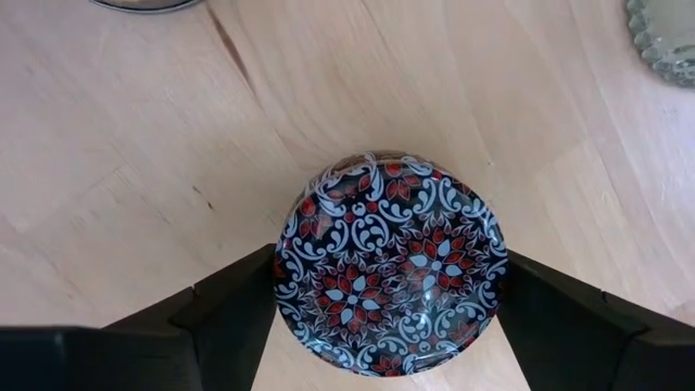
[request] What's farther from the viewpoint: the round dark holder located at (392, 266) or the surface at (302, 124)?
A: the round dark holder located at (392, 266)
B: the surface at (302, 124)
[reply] B
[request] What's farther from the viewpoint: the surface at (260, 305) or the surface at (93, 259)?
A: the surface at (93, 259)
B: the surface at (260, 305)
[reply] A
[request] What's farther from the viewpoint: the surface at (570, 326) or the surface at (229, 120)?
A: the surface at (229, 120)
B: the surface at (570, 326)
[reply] A
